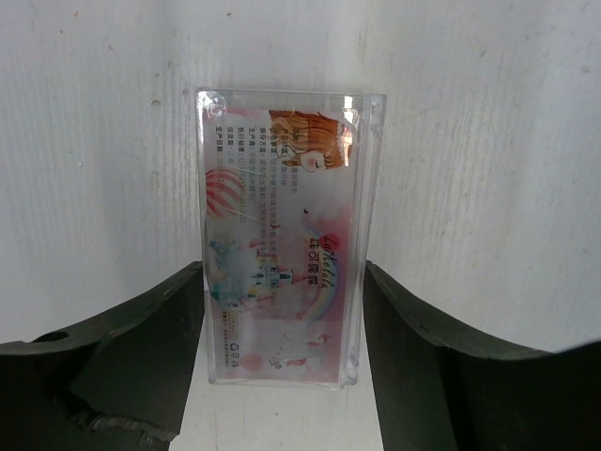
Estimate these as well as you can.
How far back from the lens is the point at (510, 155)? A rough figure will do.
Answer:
Around 0.14 meters
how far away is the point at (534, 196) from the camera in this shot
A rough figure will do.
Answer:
Around 0.15 meters
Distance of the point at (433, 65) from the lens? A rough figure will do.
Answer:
Around 0.13 meters
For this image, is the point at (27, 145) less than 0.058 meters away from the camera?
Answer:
Nope
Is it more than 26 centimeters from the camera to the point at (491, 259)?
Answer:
Nope
